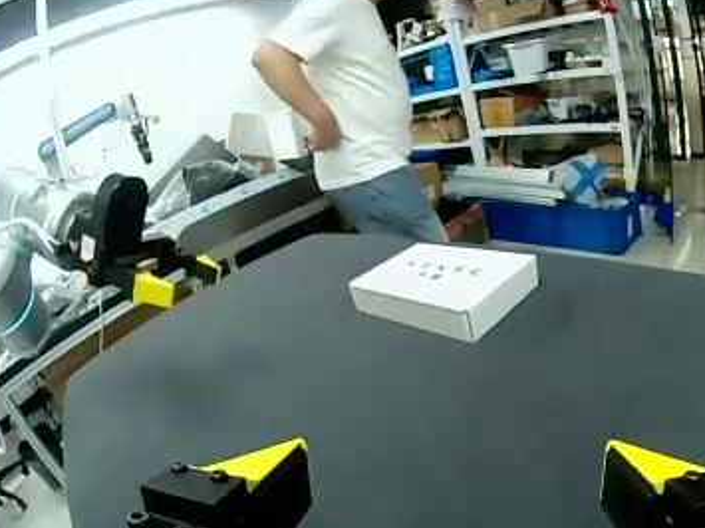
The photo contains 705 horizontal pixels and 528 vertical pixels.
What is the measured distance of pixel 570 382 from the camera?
12.57 inches

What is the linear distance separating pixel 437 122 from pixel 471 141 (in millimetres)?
356

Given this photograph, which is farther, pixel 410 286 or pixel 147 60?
pixel 147 60

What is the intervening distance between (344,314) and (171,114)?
123.79 inches

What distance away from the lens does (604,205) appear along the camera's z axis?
2.067 metres

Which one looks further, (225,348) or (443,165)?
(443,165)

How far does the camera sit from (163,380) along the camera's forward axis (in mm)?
570

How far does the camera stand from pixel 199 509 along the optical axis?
69 mm

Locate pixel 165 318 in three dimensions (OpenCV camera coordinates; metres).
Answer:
(-0.408, 0.108, 0.834)

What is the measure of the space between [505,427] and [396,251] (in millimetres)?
499

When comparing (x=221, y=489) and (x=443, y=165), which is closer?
(x=221, y=489)

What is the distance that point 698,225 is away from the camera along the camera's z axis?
6.660 ft

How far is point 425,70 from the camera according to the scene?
3106 millimetres

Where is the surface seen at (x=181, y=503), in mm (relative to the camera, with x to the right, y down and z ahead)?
(-37, 46, 70)

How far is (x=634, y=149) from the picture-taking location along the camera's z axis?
6.837 ft

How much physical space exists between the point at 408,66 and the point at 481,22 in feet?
3.417

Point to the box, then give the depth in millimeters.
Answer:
[443, 288], 478 millimeters

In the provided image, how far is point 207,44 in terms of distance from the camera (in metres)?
3.110
